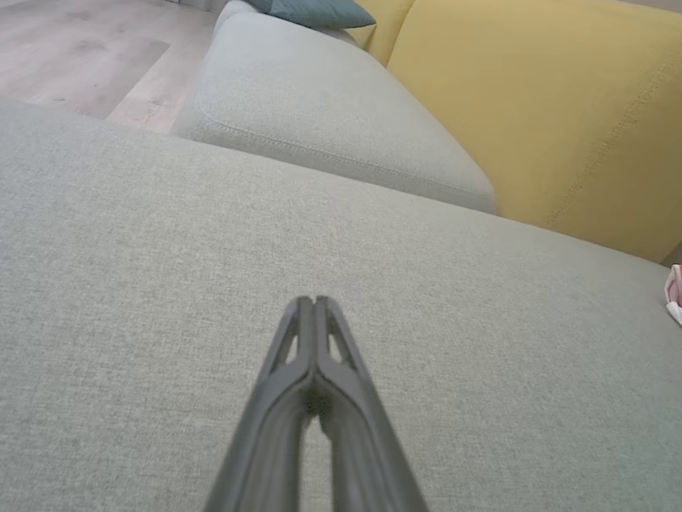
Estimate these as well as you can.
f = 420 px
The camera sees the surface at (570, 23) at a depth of 0.77 metres.
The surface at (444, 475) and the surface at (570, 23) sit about 0.85 metres from each other.
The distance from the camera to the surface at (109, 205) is 0.27 metres.
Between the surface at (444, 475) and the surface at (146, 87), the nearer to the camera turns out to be the surface at (444, 475).
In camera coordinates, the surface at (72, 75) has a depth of 1.38 metres.
